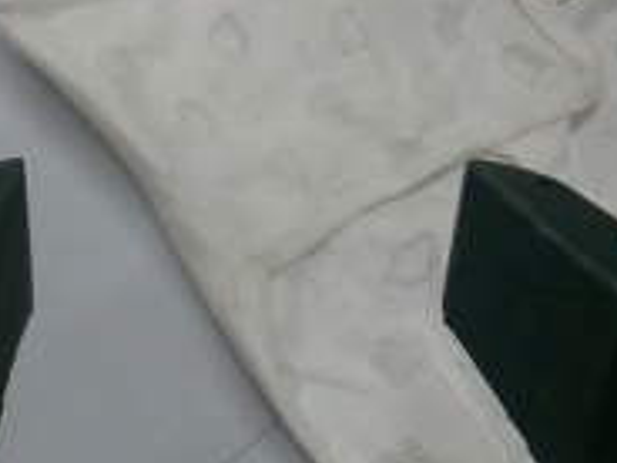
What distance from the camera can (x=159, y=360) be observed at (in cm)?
18.5

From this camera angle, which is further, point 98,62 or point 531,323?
point 98,62

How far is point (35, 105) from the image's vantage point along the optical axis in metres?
0.221

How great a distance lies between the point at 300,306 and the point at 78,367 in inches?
2.44

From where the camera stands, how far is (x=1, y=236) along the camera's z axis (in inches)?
3.70

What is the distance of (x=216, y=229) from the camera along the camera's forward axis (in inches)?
7.85

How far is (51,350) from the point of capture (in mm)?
178

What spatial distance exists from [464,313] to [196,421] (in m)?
0.092

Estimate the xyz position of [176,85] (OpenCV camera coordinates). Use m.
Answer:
(-0.041, -0.045, 0.224)

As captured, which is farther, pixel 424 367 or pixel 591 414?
pixel 424 367

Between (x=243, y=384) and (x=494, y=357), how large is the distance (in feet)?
0.315

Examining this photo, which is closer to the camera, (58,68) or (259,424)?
(259,424)

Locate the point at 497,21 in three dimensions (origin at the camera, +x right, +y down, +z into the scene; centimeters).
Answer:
(6.8, -7.7, 28.8)

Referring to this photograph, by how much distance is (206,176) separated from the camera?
8.18 inches

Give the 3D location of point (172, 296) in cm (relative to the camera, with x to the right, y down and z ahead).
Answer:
(-3.8, 1.8, 19.7)

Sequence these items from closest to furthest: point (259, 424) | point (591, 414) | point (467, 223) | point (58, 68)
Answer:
point (591, 414) < point (467, 223) < point (259, 424) < point (58, 68)

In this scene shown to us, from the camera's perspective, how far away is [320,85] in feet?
0.791

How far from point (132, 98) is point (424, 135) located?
9.4 centimetres

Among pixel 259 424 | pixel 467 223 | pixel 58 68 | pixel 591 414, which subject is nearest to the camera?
pixel 591 414

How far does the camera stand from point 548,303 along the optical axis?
0.093 m

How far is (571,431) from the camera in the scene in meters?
0.088

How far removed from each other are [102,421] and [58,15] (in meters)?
0.129

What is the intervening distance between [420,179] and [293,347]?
0.072 meters
